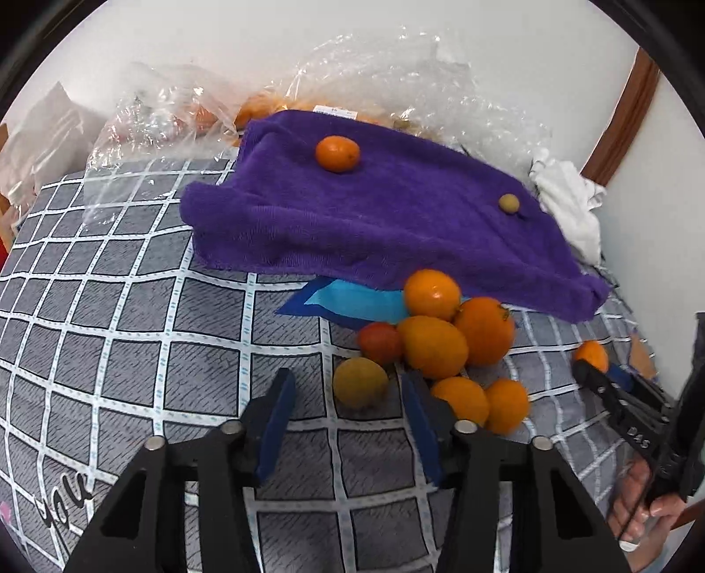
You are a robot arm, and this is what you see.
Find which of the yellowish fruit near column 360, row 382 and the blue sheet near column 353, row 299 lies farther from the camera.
The blue sheet is the more distant one.
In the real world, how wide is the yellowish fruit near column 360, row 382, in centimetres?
It measures about 2.6 centimetres.
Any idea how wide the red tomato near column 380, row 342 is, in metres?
It's about 0.021 metres across.
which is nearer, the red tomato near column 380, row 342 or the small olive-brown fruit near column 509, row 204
The red tomato, I think.
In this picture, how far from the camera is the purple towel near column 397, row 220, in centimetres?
The depth is 20.8 centimetres.
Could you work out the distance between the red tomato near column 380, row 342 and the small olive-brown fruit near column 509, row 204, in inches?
About 10.9 inches apart.
